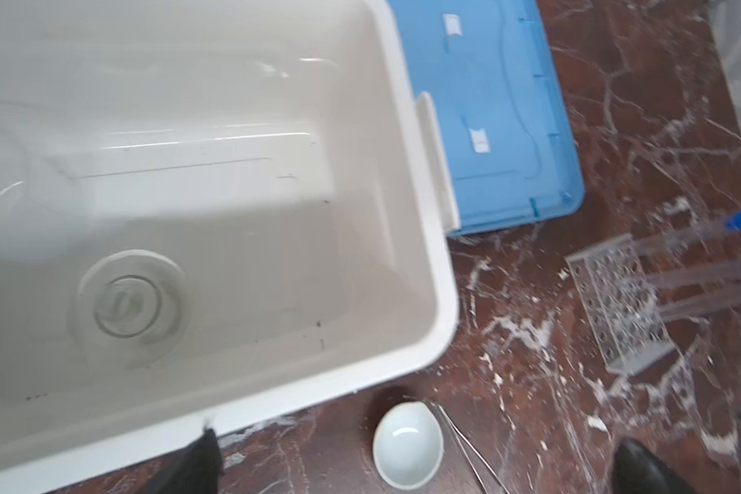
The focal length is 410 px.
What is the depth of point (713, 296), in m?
0.564
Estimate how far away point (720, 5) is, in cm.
73.8
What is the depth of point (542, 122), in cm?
51.4
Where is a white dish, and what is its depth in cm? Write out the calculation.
Position in the image: (406, 441)
Endpoints: (373, 445), (443, 445)
Size in pixels = 443 - 373 = 70 px
Real size ≈ 6.6 cm
Distance from the camera = focal length * real size / size in pixels = 410 * 6.6 / 70 = 38.7 cm
